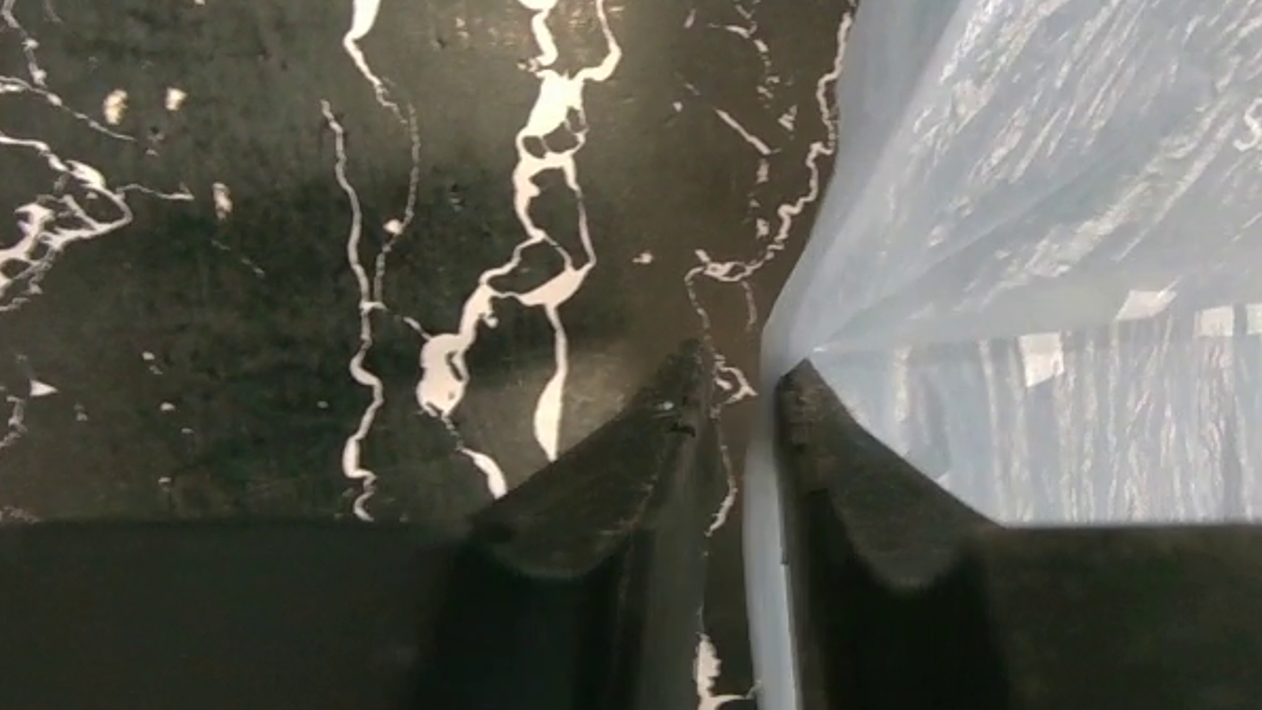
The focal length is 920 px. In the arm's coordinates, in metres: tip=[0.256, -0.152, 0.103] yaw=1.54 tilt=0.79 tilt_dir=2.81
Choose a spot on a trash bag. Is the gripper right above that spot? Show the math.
Trash bag: pixel (1229, 271)
Spot straight below the gripper: (641, 284)
Gap right in the image ~ 0.184 m
Gap up in the image ~ -0.002 m
Image right, in the arm's axes = (cos(yaw), sin(yaw)) = (cos(1.54), sin(1.54)) = (0.031, 1.000)
Image up, in the arm's axes = (-sin(yaw), cos(yaw)) = (-1.000, 0.031)
Move = gap right * image right + gap up * image up = 0.184 * (0.031, 1.000) + (-0.002) * (-1.000, 0.031) = (0.008, 0.184) m
Goal = tip + move = (0.256, -0.152) + (0.008, 0.184) = (0.264, 0.032) m
Length of the move = sqrt(0.008**2 + 0.184**2) = 0.184 m
Lined up (within 0.02 m)? 0.184 >= 0.02, so no
